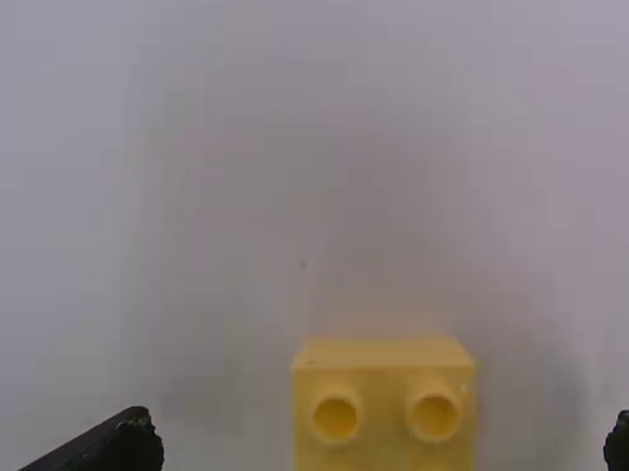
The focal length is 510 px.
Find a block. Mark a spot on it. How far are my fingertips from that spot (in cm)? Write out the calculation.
Where the fingertips would meet: at (381, 438), depth ≈ 9.5 cm
Block: at (384, 408), depth ≈ 8.6 cm
Forward = object depth − fingertip depth = 8.6 − 9.5 = -0.9 cm
Right of the fingertips ≈ 0.0 cm
Down from the fingertips ≈ -0.8 cm
Total distance = √(forward² + right² + down²) = √((-0.9)² + 0.0² + (-0.8)²) = 1.2 cm
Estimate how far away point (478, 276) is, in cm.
10.6
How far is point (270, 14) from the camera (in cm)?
10.0
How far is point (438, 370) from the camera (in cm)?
8.7
